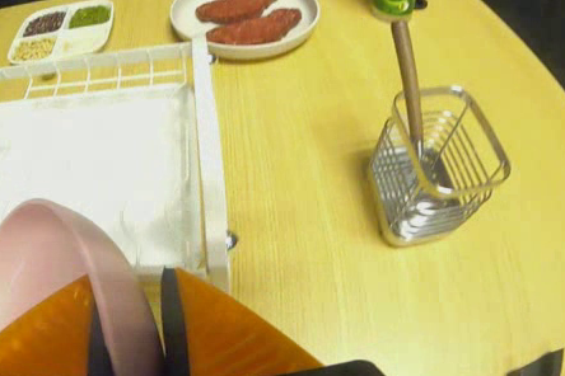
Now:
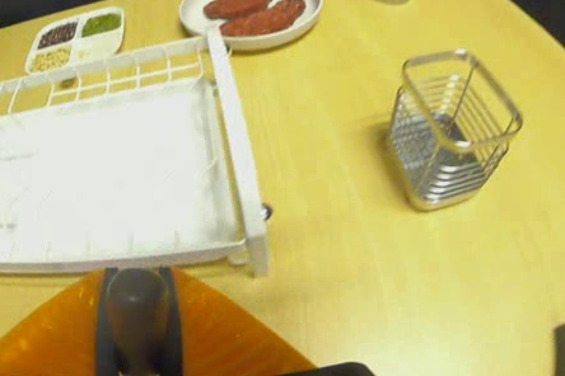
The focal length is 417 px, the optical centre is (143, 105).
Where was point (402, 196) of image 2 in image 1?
[376, 229]
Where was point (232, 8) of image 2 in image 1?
[225, 12]
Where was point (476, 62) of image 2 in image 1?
[471, 101]
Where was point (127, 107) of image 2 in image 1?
[105, 108]
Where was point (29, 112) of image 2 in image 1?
[5, 104]
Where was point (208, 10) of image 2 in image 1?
[199, 12]
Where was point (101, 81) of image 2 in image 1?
[80, 80]
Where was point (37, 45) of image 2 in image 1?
[23, 32]
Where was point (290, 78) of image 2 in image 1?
[276, 92]
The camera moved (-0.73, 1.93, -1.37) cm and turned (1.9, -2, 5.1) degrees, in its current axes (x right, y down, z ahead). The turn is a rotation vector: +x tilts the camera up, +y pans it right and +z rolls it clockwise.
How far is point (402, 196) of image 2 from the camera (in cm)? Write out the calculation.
Match in image 1: (376, 229)
Lens distortion: too large to triangulate
Depth ≈ 27.6 cm
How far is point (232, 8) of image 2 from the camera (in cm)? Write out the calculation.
Match in image 1: (225, 12)
Lens distortion: too large to triangulate
Depth ≈ 53.9 cm
